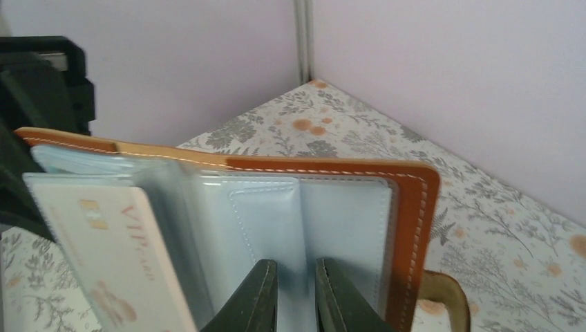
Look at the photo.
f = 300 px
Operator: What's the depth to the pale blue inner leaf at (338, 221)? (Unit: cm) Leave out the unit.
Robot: 8.3
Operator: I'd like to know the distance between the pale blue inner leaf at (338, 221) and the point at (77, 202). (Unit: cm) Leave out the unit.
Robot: 8.8
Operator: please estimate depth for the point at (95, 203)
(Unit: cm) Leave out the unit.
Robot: 9.6
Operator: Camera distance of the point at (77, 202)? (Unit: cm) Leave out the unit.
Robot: 10.0
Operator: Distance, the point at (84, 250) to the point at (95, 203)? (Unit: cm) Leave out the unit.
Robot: 2.6
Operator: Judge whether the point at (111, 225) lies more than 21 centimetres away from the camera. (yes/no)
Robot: No.
